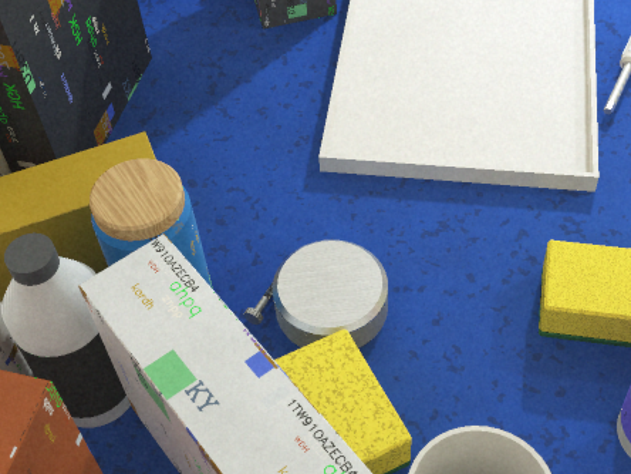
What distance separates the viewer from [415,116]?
0.858 metres

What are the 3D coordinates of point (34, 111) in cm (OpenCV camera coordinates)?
(-21.3, -9.5, 74.1)

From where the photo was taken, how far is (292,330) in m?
0.710

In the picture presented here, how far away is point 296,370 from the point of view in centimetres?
66.8

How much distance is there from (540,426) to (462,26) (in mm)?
412

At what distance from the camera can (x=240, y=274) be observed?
2.524 feet

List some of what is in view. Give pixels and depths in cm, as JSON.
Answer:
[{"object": "box", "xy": [233, 420], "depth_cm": 51.9}, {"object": "sponge", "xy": [607, 292], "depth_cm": 69.3}, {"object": "bottle", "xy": [60, 330], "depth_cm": 60.3}, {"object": "can", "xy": [330, 292], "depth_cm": 71.1}]

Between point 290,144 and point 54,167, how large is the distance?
21.0 centimetres

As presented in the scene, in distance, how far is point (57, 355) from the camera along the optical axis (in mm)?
617

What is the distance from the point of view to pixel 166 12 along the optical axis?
969 mm

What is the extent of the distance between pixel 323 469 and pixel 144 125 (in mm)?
462

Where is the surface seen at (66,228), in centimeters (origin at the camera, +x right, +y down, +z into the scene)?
(-18.5, -0.6, 72.3)

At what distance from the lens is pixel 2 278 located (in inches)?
29.06

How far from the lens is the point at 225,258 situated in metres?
0.780
